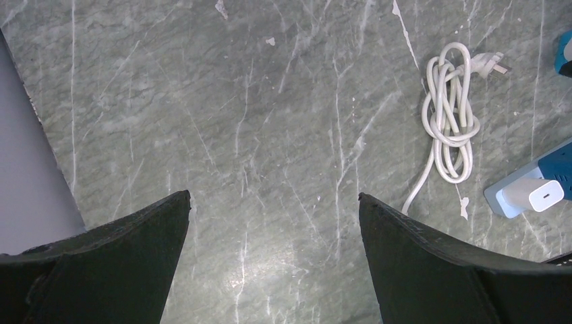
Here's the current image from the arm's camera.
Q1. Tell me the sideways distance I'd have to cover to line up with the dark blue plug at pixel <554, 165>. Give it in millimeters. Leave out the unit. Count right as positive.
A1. 350

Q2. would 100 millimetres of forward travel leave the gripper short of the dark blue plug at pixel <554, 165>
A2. yes

